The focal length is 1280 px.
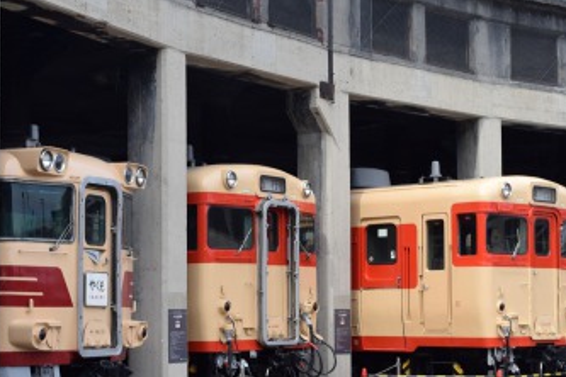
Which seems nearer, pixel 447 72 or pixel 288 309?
pixel 288 309

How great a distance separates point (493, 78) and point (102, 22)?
1029 cm

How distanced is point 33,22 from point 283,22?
16.4 ft

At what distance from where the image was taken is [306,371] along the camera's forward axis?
2089cm

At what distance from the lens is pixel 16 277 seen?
1544 cm

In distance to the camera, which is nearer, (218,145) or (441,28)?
(441,28)

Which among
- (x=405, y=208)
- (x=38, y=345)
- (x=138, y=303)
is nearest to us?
(x=38, y=345)

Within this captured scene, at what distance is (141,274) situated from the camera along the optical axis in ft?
59.5

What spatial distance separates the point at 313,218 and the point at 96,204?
5.34 meters

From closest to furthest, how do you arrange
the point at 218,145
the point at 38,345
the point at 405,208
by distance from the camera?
1. the point at 38,345
2. the point at 405,208
3. the point at 218,145

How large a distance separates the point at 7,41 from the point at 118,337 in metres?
5.14

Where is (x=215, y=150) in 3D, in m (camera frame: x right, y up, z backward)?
(-1.51, 0.85, -28.37)

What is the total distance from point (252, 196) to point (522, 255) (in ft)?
15.7

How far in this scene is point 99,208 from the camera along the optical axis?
54.6ft

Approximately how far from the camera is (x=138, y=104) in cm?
1835

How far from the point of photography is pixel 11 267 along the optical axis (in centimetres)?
1543

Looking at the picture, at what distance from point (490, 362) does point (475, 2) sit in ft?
24.0

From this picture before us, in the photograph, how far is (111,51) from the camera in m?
19.1

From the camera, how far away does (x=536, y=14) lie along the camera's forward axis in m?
25.6

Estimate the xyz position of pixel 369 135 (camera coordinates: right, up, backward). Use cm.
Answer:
(199, 123, -2946)

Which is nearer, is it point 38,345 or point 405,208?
point 38,345

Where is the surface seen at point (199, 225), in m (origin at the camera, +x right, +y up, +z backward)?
(-1.25, -0.55, -19.13)

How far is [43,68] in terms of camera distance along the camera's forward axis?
20.5m
